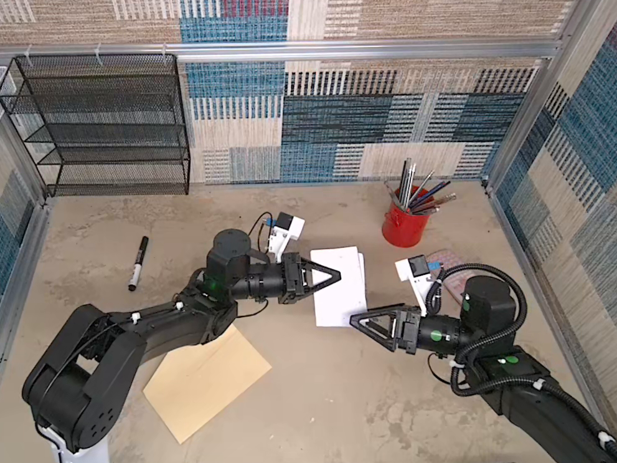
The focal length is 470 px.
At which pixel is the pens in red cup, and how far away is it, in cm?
(416, 197), 106.9 cm
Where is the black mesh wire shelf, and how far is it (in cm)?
(88, 119), 110.9 cm
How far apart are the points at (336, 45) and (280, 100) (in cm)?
17.2
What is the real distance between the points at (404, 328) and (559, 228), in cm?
56.5
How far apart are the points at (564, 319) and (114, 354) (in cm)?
95.9
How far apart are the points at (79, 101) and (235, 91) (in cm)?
35.5
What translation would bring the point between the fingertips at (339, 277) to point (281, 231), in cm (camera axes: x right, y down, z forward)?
-9.7, -7.7, 0.6
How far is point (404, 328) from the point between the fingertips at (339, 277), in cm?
14.0
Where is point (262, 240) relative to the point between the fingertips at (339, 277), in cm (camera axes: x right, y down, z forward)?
-12.8, -6.1, 2.7
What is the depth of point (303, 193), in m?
1.230
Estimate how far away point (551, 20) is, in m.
0.936
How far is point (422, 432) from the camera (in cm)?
84.1
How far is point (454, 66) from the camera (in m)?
1.015
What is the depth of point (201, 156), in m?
1.187
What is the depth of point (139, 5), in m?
0.891
